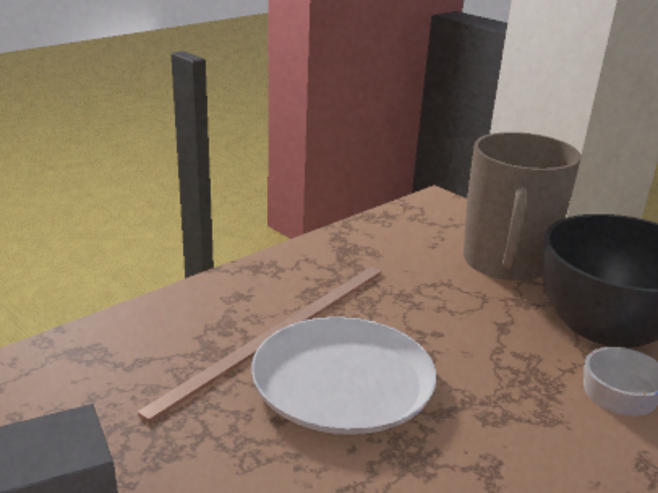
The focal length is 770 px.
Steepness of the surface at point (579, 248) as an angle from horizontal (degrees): 75
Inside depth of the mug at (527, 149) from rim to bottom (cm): 10.8
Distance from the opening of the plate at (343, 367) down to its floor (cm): 1.1
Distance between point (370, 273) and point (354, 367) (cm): 14.5
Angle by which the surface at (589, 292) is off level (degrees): 86
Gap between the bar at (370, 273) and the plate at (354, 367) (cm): 0.7
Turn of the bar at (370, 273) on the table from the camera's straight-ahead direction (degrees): 37
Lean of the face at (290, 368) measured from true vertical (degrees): 90
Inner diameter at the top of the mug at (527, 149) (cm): 8.6
